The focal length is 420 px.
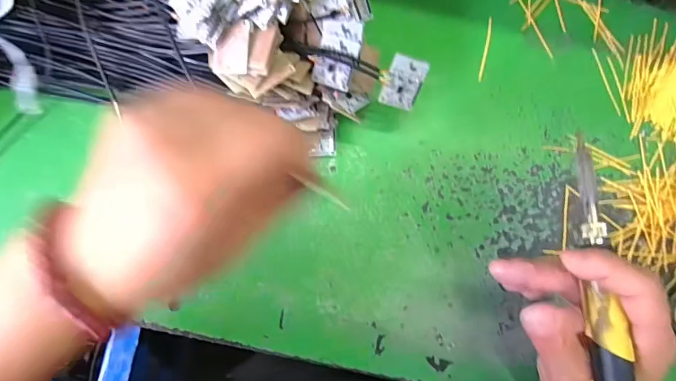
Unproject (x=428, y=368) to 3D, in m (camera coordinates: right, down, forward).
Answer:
(0.067, 0.131, 0.309)

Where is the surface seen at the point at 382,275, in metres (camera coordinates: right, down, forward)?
(0.033, 0.063, 0.314)

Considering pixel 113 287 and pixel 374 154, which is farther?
pixel 374 154

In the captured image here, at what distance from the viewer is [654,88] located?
0.329 m

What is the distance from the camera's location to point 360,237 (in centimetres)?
31.6

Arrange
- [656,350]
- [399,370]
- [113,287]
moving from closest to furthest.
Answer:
1. [113,287]
2. [656,350]
3. [399,370]

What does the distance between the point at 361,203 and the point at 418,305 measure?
8.6 cm

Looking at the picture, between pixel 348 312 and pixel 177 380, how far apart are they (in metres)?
0.299

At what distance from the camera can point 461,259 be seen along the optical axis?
31.6 centimetres

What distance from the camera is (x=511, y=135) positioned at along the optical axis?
32.5cm

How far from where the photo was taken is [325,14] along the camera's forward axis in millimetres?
270

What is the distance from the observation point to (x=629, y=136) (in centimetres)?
32.8

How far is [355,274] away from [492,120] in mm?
158

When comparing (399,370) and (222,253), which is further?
(399,370)

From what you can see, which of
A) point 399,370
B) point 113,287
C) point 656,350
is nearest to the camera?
point 113,287

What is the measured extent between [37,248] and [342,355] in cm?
21.0

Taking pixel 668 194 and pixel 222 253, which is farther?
pixel 668 194

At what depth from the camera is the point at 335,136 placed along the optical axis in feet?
1.046

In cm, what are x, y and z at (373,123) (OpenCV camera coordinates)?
(2.7, -5.1, 32.3)

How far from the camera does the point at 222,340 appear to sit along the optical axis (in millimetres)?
307

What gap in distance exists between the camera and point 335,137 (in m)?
0.319

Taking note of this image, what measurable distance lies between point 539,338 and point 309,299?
157 mm

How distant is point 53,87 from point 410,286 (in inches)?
11.84
